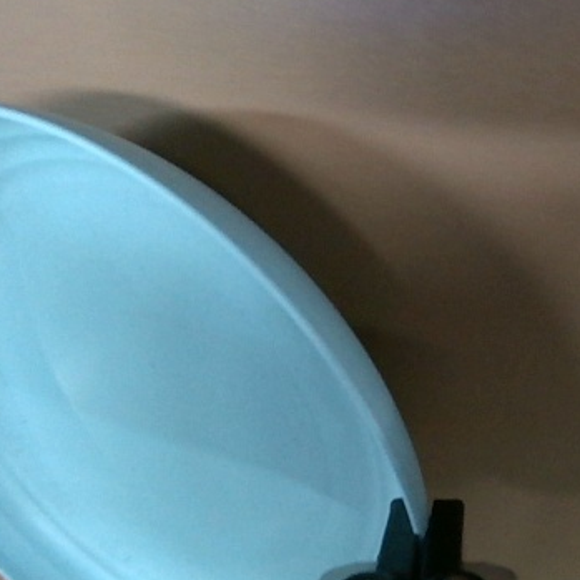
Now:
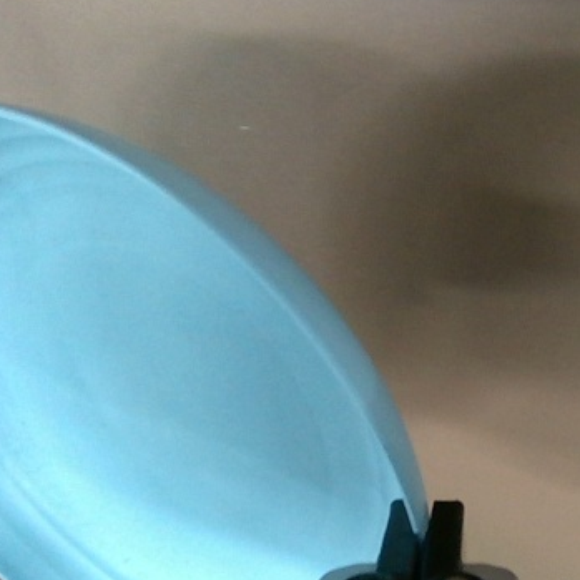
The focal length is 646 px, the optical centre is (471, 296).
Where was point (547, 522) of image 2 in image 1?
out of view
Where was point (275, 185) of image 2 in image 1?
out of view
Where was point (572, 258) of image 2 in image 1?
hidden
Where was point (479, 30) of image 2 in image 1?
out of view
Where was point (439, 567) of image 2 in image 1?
on the gripper
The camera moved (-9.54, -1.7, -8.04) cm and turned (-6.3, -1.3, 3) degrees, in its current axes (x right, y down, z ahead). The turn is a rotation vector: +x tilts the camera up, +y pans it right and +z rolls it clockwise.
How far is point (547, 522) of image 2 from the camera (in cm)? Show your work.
Same point in image 1: out of view, so can't triangulate
Depth ≈ 35.2 cm
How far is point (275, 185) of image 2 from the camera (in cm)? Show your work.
Same point in image 1: out of view, so can't triangulate
Depth ≈ 29.3 cm
